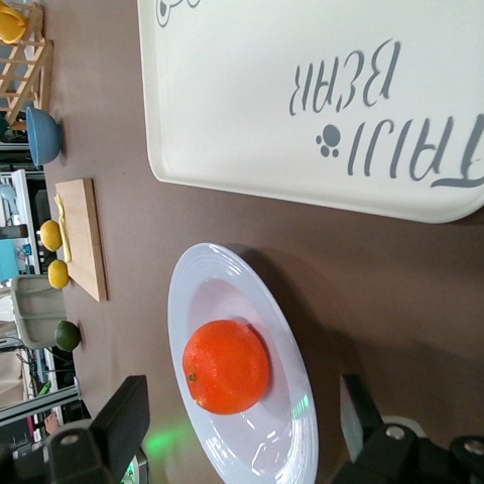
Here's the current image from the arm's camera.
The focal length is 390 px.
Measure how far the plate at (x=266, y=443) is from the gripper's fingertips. The plate at (x=266, y=443) is 186 mm away.
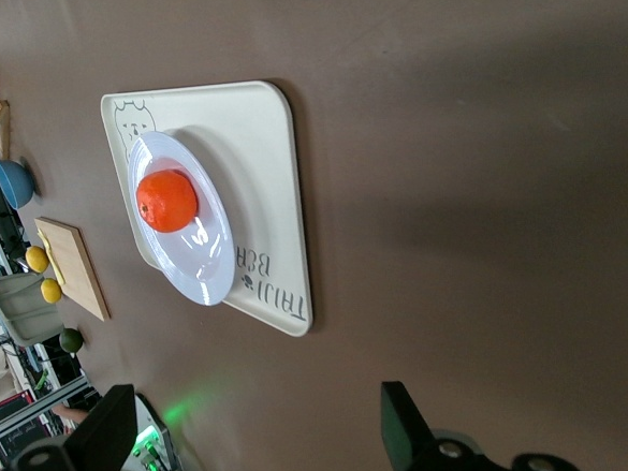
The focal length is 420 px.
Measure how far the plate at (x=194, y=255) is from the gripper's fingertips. The plate at (x=194, y=255) is 402 mm away.
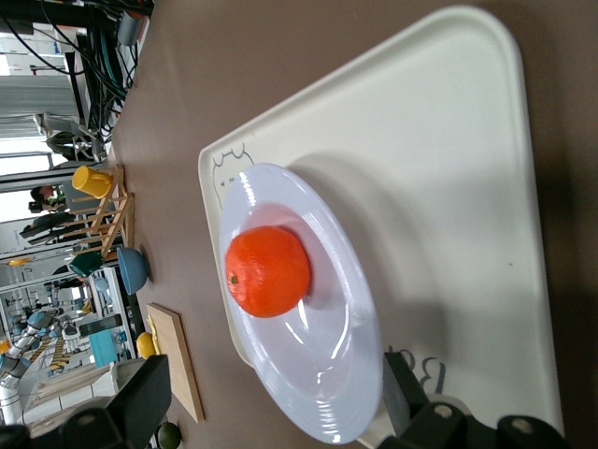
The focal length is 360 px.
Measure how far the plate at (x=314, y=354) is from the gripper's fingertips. The plate at (x=314, y=354) is 165 mm away.
